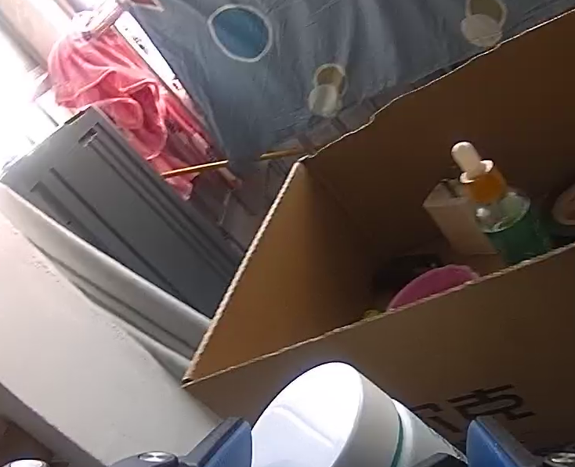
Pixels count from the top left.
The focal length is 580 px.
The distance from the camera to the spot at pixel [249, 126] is 2218 millimeters.
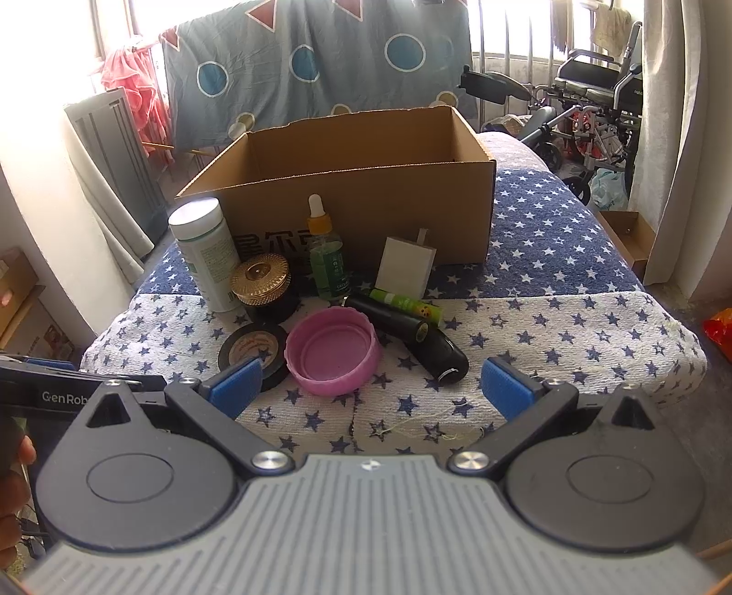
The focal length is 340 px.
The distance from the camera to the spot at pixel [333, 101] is 1612 millimeters.
